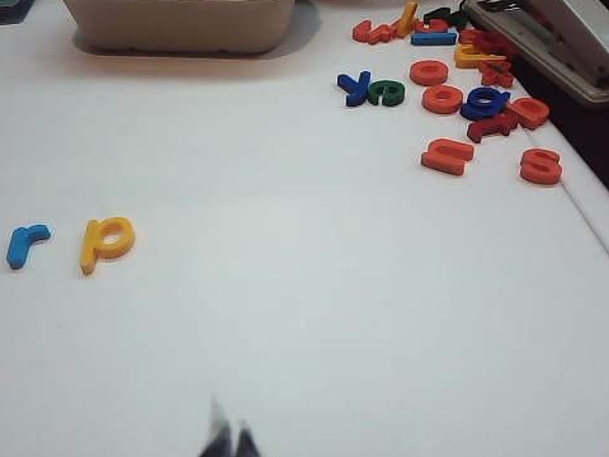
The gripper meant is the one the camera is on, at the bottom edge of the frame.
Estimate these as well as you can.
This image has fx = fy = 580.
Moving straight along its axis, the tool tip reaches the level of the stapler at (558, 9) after 31.0 cm.
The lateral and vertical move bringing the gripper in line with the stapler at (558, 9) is 16.9 cm right and 0.3 cm up.
